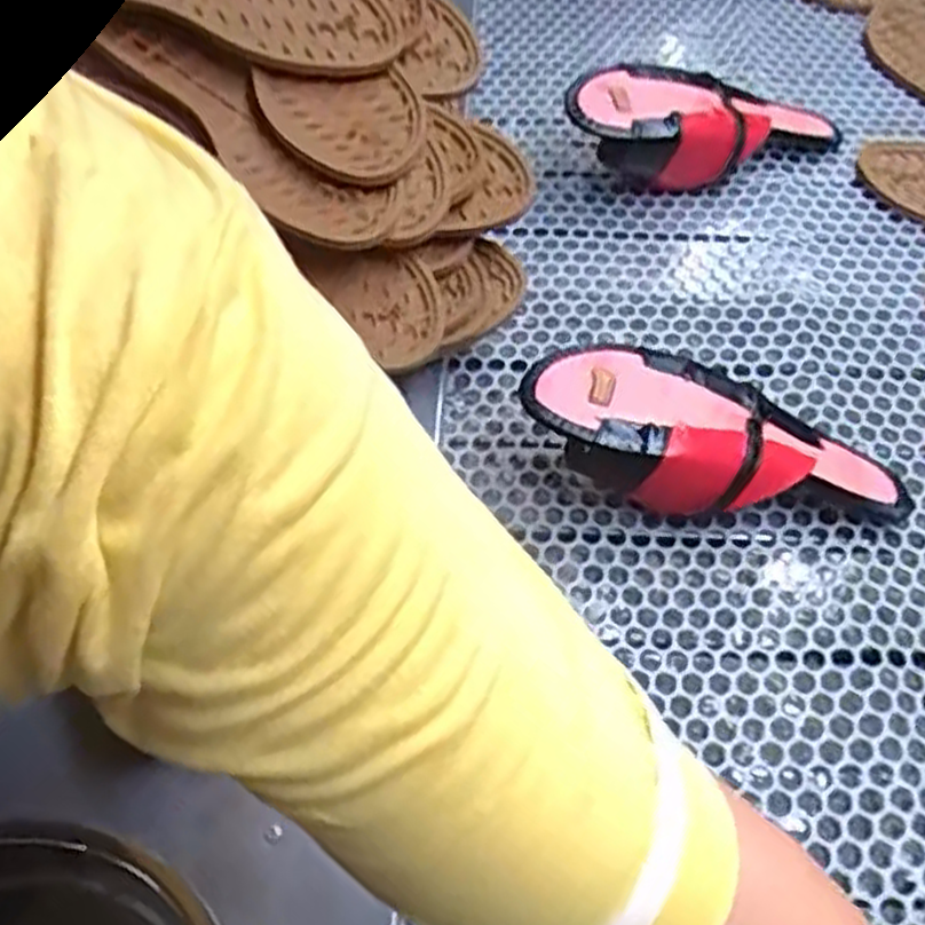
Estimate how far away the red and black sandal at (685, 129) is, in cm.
67.7
